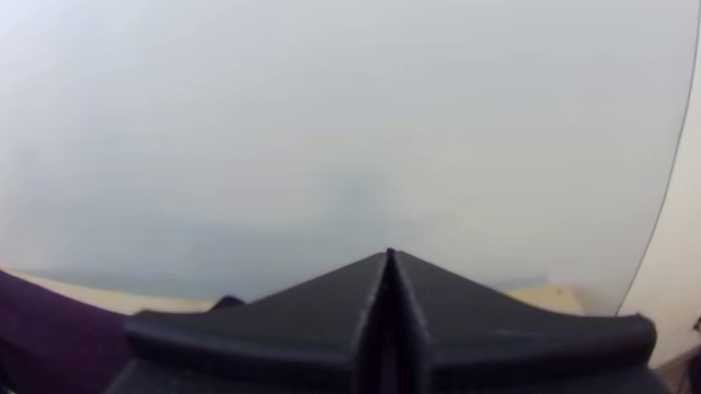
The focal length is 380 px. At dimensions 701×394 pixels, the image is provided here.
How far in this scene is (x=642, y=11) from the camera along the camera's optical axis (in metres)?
0.396

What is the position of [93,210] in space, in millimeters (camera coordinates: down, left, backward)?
(34, 445, -539)

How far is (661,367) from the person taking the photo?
37.31 inches

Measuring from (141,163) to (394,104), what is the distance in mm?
382

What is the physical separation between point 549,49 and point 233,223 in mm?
522

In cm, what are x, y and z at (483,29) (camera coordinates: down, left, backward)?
(-21.4, -16.7, -42.4)

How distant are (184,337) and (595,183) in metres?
0.661

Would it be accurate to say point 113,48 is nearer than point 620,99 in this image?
Yes

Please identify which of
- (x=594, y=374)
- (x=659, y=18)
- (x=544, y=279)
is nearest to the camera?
(x=594, y=374)

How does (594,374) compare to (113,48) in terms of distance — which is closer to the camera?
(594,374)

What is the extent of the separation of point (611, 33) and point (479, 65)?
0.228 meters

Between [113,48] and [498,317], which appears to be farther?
[113,48]

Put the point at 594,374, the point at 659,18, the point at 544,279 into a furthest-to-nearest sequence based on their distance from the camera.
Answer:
the point at 544,279 > the point at 659,18 > the point at 594,374

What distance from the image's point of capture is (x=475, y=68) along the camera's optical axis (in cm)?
45.0

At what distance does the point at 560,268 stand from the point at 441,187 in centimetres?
31.8

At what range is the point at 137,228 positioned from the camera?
55.5cm

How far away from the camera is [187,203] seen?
53.5cm

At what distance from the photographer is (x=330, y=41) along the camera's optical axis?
0.431 meters

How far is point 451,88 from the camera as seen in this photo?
462mm

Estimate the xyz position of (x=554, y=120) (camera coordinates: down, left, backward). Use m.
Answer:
(-0.109, -0.298, -0.486)

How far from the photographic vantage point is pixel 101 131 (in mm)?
478

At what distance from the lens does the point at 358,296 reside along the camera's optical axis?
0.066 metres

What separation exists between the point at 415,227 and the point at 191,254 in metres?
0.365
